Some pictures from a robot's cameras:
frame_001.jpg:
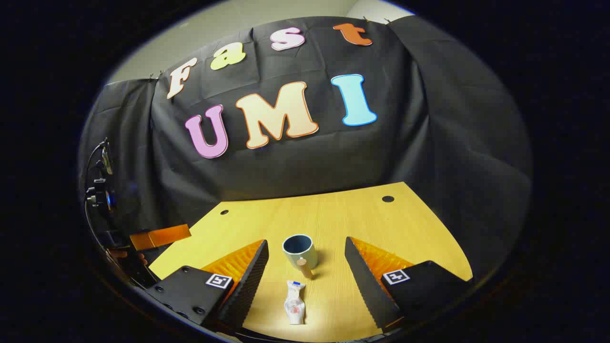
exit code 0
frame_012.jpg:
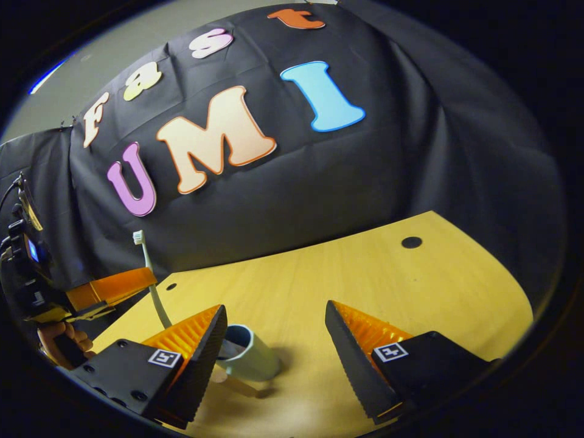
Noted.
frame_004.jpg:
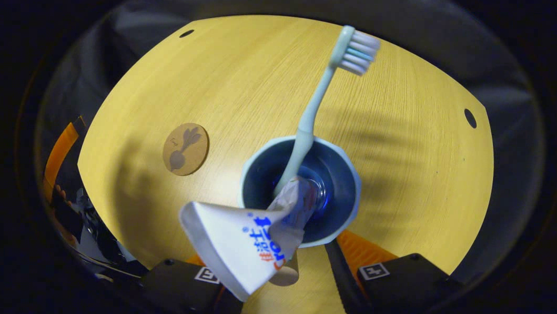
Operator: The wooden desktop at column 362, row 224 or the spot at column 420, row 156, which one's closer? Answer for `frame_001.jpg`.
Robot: It looks like the wooden desktop at column 362, row 224 is nearer.
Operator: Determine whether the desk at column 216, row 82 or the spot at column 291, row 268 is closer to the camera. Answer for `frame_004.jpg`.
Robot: The spot at column 291, row 268, by the look of it.
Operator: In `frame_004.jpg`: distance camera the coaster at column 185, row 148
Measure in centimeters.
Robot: Close to 22.4 cm.
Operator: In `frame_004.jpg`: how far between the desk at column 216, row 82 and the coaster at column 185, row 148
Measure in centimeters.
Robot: Close to 13.5 cm.
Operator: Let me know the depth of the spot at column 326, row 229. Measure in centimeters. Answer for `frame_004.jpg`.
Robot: 10.3 cm, roughly.
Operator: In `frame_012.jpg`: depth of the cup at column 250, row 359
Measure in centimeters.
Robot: 16.6 cm from the camera.
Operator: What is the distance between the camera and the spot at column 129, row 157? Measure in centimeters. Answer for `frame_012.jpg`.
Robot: 53.6 cm.
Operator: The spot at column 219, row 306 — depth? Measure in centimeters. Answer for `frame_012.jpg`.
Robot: About 13.3 cm.
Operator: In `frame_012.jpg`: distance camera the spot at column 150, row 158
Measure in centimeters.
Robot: 54.8 cm, roughly.
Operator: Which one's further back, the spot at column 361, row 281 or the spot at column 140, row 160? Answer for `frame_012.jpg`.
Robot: I'd go with the spot at column 140, row 160.
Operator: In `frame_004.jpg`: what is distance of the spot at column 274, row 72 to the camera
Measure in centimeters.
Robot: Close to 24.4 cm.
